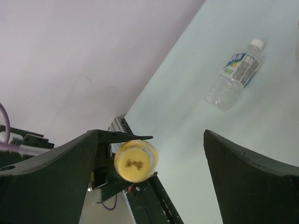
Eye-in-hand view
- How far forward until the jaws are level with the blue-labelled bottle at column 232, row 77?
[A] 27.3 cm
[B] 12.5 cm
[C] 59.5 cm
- A
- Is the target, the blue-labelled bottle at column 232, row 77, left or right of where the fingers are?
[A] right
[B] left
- A
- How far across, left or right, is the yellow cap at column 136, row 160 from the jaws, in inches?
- left by 0.5 in
